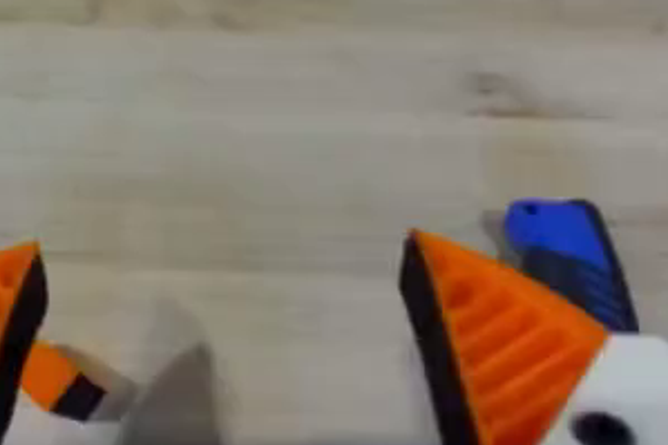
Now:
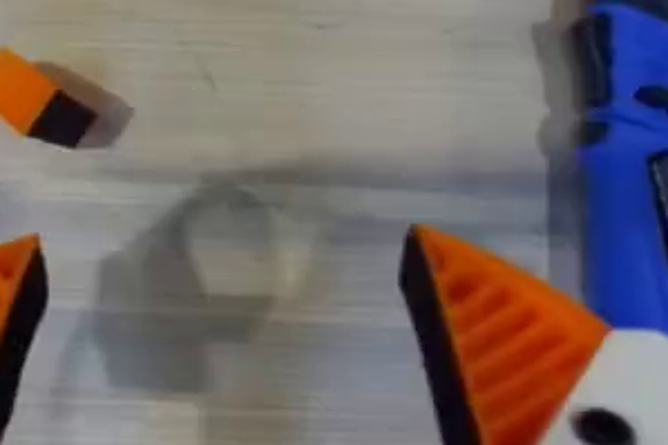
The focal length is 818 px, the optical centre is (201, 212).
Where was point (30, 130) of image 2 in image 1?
[51, 407]
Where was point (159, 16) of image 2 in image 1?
[165, 308]
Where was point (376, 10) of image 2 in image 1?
[349, 304]
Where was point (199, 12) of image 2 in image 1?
[199, 305]
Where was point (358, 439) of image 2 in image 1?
out of view
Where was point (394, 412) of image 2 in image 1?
out of view
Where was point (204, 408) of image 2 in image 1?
out of view
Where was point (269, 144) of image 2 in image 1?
[260, 421]
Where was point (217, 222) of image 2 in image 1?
out of view
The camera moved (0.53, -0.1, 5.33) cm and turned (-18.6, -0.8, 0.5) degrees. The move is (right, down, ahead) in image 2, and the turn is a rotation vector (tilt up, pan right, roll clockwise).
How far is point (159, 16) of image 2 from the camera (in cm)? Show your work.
In image 1: (165, 308)
Lens distortion: small
With the camera's turn undone = (165, 308) rotated by (18.6, 0.8, -0.5) degrees = (176, 40)
Parallax in y = 40 - 16 = 24 px
Pixels from centre = 40 - 212 = -172 px
Depth = (focal length · move down - pixels from centre · move ahead) / parallax = (818 · (-0.1) - (-172) · 5.33) / 24 = (-81.8 - (-916.76)) / 24 = 834.96 / 24 = 34.8 cm
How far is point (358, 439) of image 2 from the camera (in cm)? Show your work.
In image 1: out of view, so can't triangulate
Estimated depth ≈ 34.8 cm
